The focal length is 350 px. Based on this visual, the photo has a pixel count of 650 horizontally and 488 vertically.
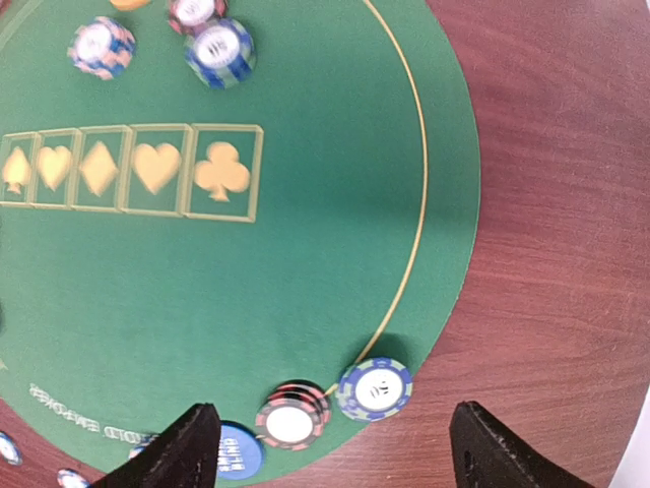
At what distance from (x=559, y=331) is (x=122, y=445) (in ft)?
1.106

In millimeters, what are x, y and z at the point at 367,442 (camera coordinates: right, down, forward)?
(25, 135, 205)

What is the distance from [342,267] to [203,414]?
0.127 m

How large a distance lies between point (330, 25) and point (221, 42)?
7.0 centimetres

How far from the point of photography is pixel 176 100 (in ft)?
0.630

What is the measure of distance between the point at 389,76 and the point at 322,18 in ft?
0.197

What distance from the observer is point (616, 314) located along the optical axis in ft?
0.684

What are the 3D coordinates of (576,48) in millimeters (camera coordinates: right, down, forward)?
(202, -158, 201)

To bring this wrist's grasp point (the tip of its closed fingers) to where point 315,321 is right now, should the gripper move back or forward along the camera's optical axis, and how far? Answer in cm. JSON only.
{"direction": "forward", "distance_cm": 10.7}

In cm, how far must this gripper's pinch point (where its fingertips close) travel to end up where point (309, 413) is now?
11.1

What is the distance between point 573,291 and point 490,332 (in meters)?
0.076

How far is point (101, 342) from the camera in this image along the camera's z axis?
0.195m

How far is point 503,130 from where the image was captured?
0.201m

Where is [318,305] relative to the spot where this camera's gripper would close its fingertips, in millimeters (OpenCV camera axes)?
(-8, -17, 107)

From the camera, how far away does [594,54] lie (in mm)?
201

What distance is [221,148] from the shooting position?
0.636 feet

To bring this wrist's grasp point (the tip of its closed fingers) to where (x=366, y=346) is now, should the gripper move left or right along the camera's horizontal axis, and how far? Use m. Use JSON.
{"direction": "right", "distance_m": 0.020}

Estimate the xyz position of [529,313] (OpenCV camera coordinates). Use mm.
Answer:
(136, 49, 205)

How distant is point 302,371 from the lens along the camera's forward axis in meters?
0.200

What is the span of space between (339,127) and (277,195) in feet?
0.178

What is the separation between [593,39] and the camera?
201 mm

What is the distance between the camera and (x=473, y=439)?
0.250ft
